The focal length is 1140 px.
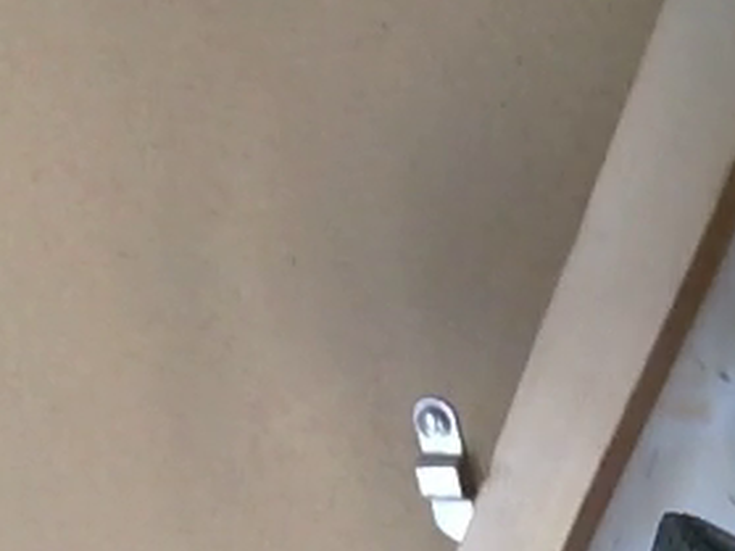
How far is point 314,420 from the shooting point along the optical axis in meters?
0.202

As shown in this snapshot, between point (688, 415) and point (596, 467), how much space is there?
1.6cm

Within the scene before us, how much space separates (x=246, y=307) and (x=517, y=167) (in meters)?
0.060

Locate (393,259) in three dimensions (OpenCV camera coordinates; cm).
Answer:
(0.4, -0.2, 18.3)

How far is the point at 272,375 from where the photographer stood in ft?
0.669

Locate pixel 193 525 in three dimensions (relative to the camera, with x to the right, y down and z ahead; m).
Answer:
(-0.035, 0.051, 0.228)

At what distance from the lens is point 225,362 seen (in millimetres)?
209

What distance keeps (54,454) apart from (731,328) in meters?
0.152

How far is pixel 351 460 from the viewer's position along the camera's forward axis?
0.200 m

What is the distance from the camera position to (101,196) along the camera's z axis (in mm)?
214

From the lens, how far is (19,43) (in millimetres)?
215

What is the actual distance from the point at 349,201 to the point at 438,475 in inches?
1.86

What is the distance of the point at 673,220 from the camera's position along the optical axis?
6.07 inches

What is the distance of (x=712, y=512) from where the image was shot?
0.542ft

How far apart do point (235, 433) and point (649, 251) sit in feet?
0.298

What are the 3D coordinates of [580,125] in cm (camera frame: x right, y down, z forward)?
(2.9, -2.0, 15.9)

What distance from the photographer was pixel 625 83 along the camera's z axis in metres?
0.154
